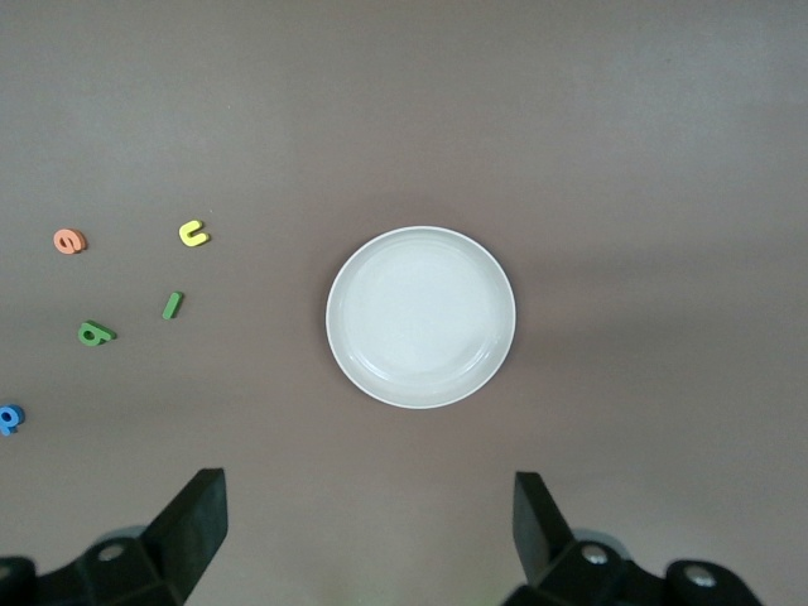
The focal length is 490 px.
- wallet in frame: nope
- beige plate pixel: <422, 314>
